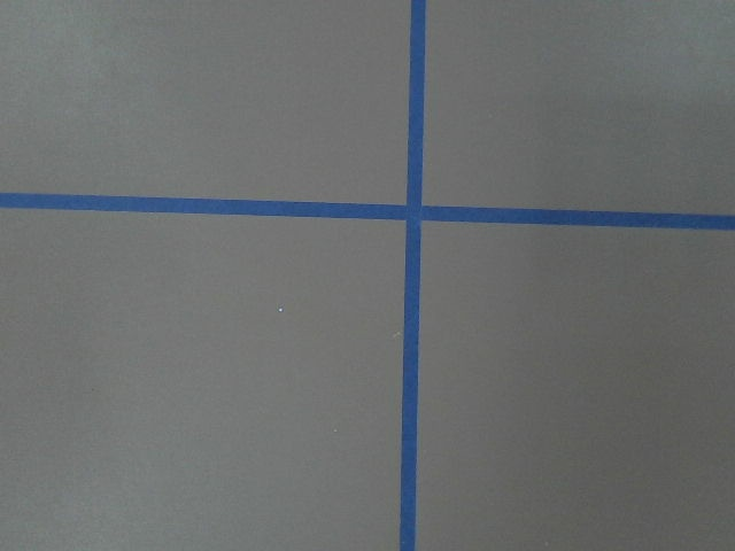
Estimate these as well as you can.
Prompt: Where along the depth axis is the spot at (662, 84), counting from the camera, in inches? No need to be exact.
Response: 14

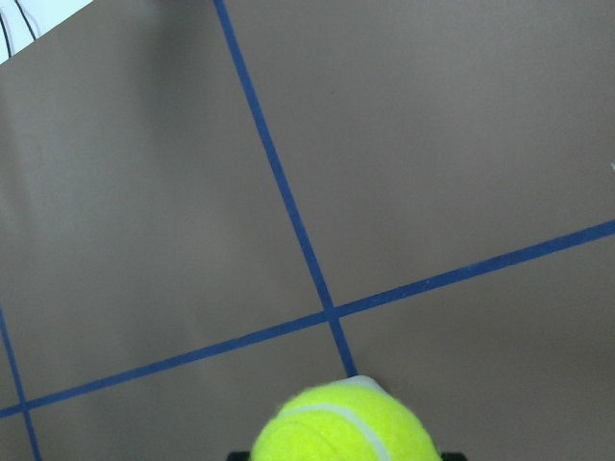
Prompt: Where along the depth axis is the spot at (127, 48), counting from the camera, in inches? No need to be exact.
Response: 18

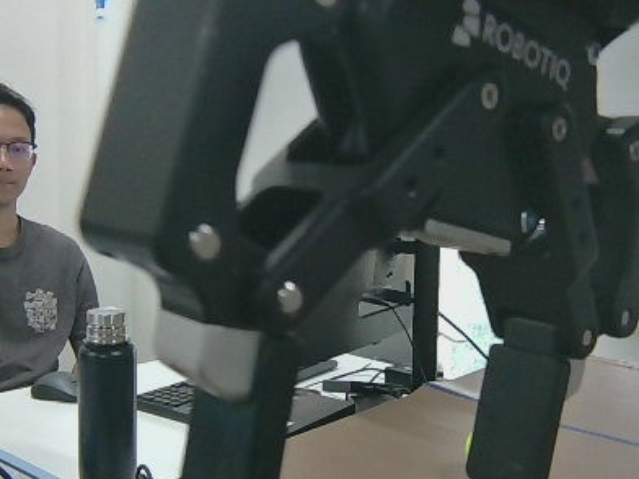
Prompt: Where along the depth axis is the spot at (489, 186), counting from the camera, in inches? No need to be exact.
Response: 6

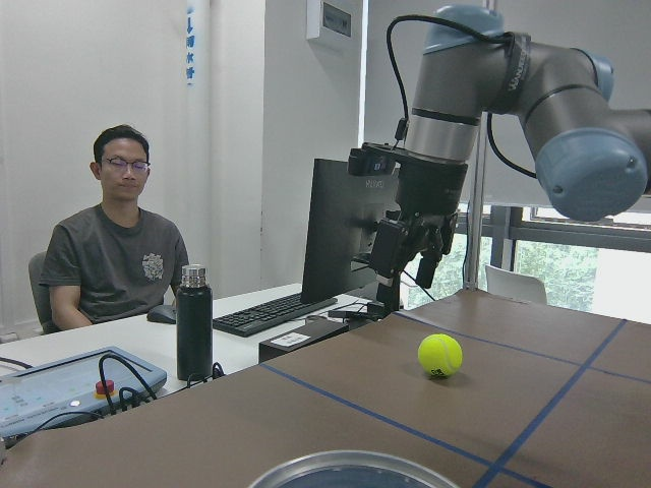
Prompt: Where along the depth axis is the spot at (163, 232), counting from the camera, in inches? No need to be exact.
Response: 68

